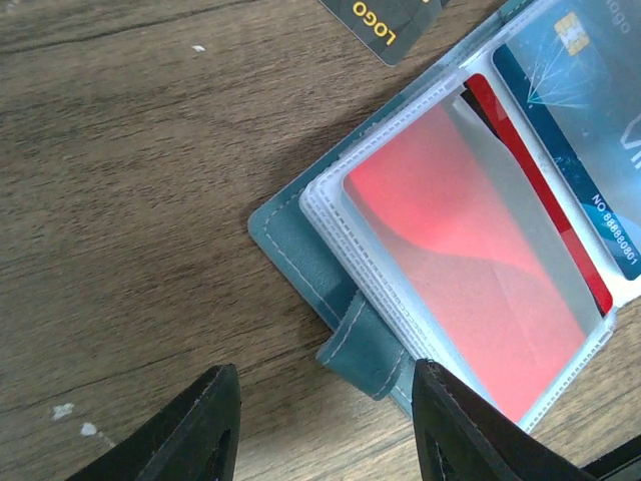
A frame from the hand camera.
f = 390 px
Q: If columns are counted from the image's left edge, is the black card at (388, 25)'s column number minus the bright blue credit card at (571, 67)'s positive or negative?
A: negative
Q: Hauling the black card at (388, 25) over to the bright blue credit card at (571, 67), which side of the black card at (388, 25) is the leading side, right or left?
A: right
